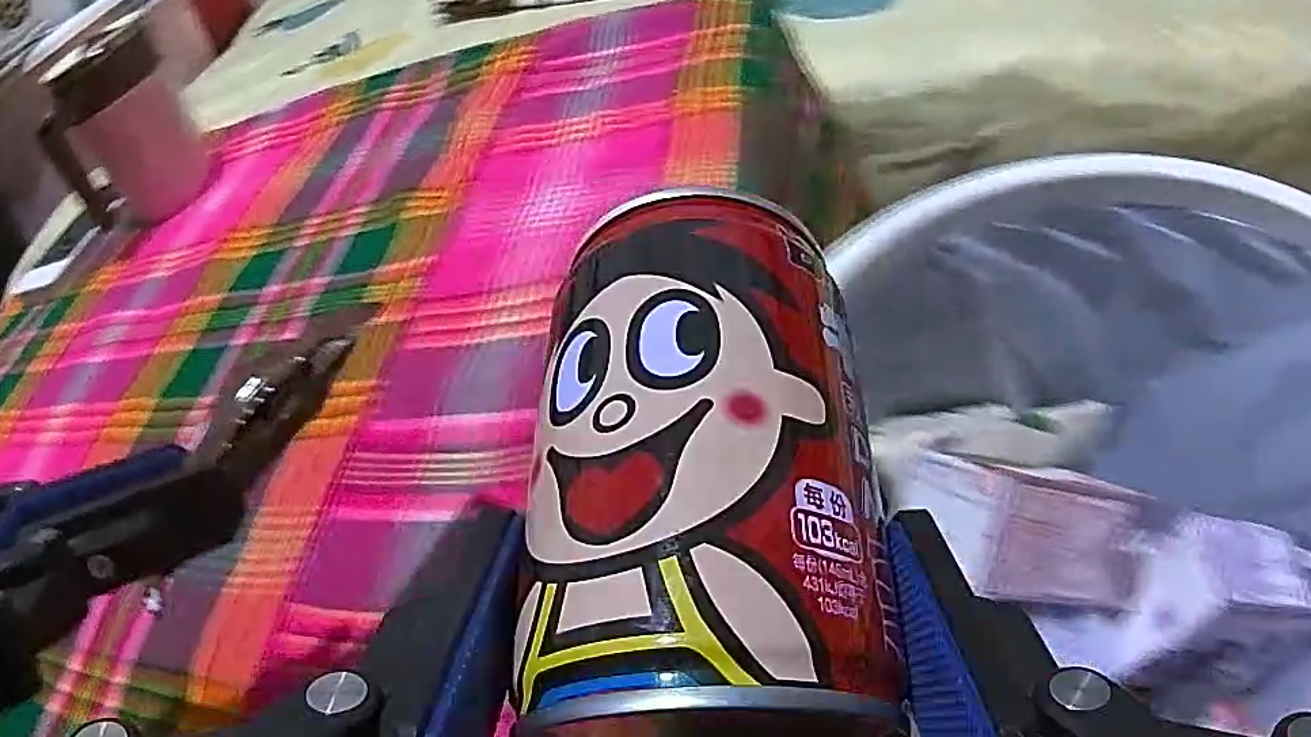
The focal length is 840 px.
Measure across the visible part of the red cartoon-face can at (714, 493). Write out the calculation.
Real size ~ 4.4 cm
Edges: (529, 498), (875, 490)
Size in pixels = sqrt((875 - 529)**2 + (498 - 490)**2) = 346 px
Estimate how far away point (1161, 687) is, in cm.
22.0
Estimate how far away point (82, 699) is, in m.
0.214
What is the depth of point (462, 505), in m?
0.245
